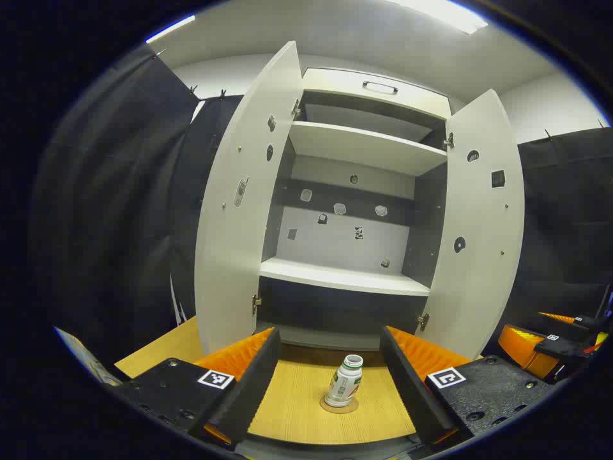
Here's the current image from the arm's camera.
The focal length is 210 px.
Q1. How far is the surface at 468,138 from where the picture was taken?
A1. 34.2 centimeters

Q2. depth from camera for the cabinet seen at 350,211
A2. 76.2 centimeters

Q3. closer one? the surface at 302,317 / the surface at 244,274
A3. the surface at 244,274

Q4. the surface at 418,294 further than 20 centimeters from cam
Yes or no?
A4. yes

Q5. Please report the distance between the lens and the surface at 354,306.
A5. 69.0 centimeters

Q6. the depth at the surface at 420,150?
A6. 48.4 centimeters

Q7. Looking at this photo, what's the depth of the surface at 314,181?
A7. 78.1 centimeters

Q8. What's the spatial distance between the cabinet seen at 350,211 and the surface at 468,138?
A8. 51.3 centimeters

